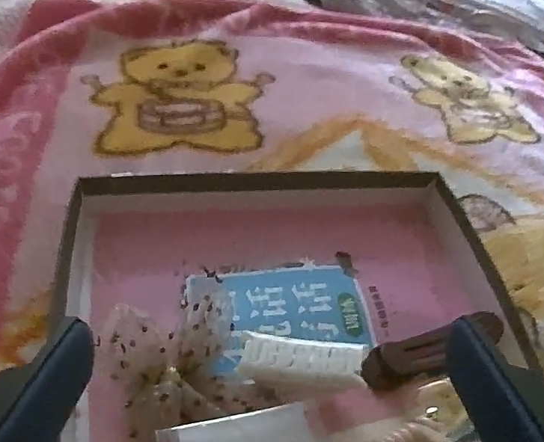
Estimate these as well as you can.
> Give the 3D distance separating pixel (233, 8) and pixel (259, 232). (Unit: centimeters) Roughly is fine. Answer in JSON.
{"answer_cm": 39}
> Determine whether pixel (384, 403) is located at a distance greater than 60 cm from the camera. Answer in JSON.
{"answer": false}
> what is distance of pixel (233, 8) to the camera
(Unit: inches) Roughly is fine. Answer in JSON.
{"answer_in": 24}
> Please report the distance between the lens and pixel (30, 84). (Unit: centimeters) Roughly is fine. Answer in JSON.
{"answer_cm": 44}
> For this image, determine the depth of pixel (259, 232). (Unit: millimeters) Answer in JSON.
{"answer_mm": 358}
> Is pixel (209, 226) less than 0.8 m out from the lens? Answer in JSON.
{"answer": true}
